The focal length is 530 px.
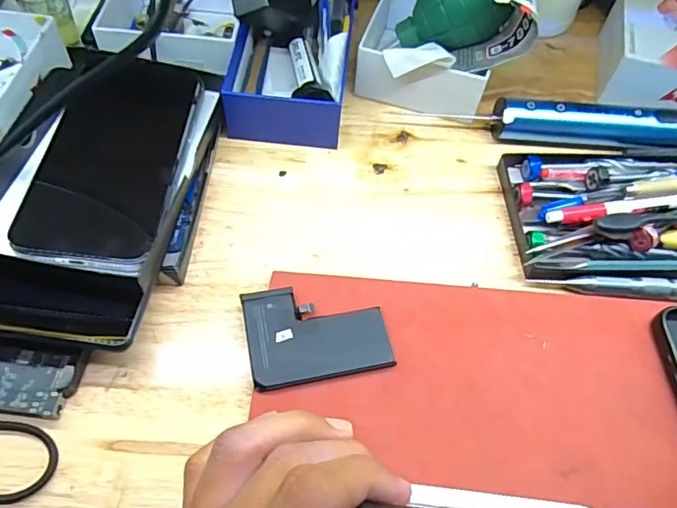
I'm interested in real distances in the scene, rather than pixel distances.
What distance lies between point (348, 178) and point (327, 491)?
0.252 m

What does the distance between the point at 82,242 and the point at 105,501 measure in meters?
0.131

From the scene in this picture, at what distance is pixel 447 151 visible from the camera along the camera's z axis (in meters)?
0.395

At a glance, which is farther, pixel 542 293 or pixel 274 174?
pixel 274 174

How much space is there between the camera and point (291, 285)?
31.0 centimetres

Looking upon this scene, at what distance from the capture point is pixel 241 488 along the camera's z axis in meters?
0.173

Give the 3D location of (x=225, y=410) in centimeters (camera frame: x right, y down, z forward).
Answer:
(-6.0, 8.3, 27.7)

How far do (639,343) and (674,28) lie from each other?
10.76 inches

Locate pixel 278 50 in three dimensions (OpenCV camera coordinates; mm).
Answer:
(-50, -171, 447)

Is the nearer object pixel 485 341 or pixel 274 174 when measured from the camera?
pixel 485 341

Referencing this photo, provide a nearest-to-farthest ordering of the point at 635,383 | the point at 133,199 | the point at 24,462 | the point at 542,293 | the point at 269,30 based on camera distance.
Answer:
1. the point at 24,462
2. the point at 635,383
3. the point at 542,293
4. the point at 133,199
5. the point at 269,30

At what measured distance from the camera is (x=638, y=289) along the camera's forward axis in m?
0.323

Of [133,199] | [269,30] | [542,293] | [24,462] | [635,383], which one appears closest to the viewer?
[24,462]

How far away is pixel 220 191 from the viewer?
36.1cm

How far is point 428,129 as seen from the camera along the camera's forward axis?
1.337 ft

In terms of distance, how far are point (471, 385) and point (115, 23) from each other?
0.382m

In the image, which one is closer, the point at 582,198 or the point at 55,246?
the point at 55,246

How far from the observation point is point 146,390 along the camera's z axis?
28.0cm

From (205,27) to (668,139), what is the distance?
0.379 m

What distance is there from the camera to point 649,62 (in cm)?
39.7

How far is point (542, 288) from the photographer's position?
328mm

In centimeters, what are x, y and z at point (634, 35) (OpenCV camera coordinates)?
(22.9, -16.9, 41.3)

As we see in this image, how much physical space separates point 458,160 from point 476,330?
143 millimetres
